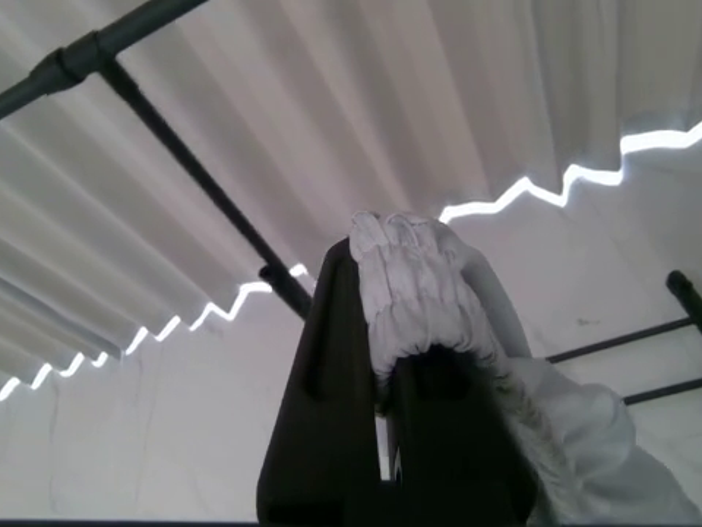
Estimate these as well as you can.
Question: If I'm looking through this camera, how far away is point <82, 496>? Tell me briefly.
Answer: Close to 1.55 m.

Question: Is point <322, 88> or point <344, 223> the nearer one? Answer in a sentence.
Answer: Point <322, 88> is in front.

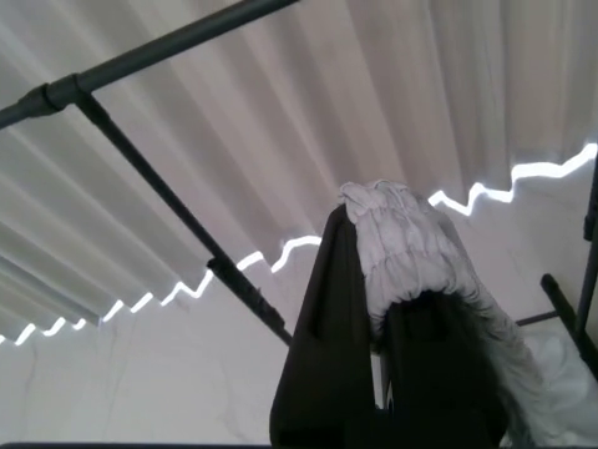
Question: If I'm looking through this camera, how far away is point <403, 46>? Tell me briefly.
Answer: Close to 1.13 m.

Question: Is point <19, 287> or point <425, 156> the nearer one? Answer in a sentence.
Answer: Point <425, 156> is in front.

